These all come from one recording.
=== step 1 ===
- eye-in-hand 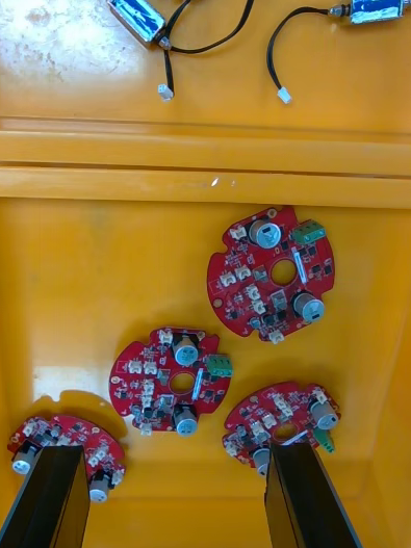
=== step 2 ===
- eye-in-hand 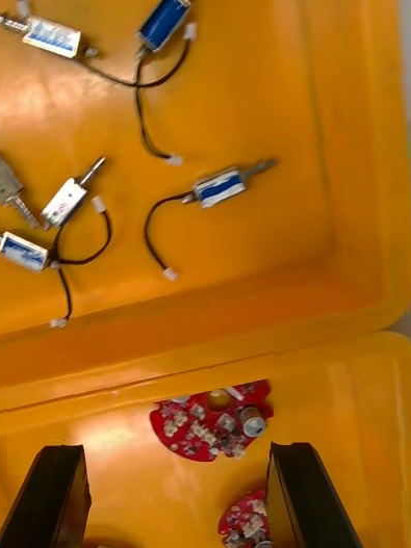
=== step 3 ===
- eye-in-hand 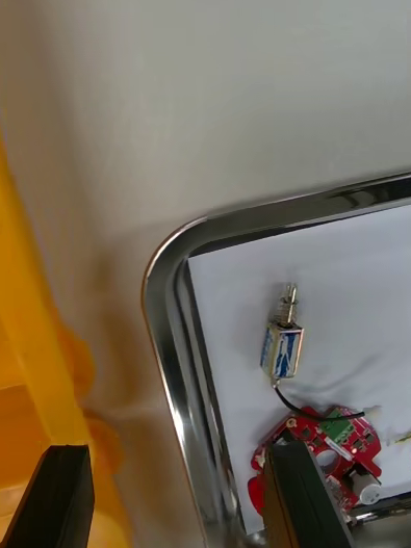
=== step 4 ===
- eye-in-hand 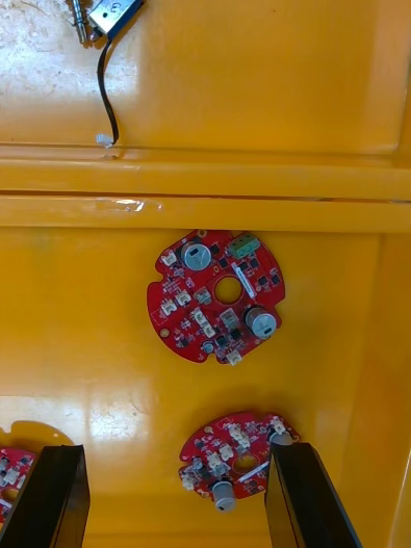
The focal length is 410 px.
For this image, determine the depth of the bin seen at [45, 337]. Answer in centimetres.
27.6

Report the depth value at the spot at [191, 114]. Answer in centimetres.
24.1

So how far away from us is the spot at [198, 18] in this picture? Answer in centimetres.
22.5

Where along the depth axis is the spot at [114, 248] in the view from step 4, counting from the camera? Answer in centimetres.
26.0

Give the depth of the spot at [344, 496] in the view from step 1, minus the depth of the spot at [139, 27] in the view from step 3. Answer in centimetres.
19.8

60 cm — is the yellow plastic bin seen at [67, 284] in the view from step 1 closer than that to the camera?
Yes

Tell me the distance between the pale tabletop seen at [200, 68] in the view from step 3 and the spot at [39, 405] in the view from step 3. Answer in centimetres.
15.8

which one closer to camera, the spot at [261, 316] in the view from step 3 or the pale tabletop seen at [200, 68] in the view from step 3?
pale tabletop seen at [200, 68] in the view from step 3

